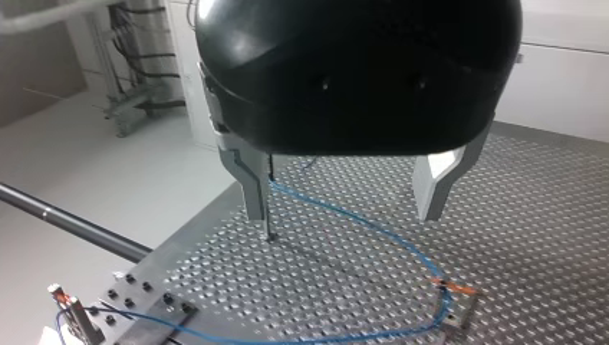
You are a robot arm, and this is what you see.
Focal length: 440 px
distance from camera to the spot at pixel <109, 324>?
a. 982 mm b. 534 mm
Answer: b.
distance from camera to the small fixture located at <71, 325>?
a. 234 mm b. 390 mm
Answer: b.
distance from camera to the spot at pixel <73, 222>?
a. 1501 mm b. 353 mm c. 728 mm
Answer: c.
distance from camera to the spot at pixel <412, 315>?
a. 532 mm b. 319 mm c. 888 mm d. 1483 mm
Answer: a.
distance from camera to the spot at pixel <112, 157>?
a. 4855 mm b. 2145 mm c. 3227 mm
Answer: b.
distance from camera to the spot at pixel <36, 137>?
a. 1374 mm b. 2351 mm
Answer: b.
